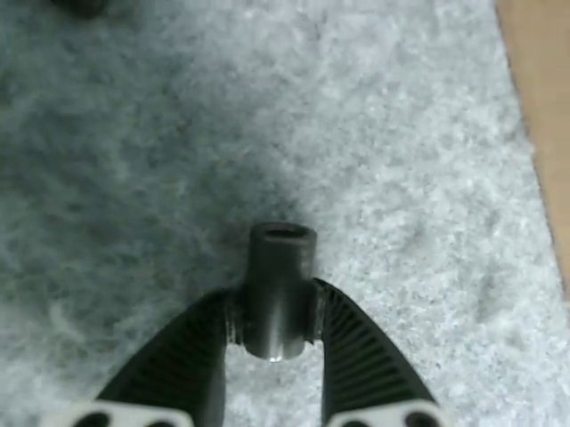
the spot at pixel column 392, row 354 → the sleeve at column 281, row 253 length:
3.6 cm
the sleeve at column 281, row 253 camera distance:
10.5 cm
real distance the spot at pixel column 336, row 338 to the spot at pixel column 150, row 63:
10.5 cm
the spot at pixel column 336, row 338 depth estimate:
9.8 cm
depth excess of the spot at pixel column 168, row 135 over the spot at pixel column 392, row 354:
4.8 cm
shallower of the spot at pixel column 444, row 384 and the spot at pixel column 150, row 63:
the spot at pixel column 150, row 63
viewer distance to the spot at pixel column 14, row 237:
12.7 cm
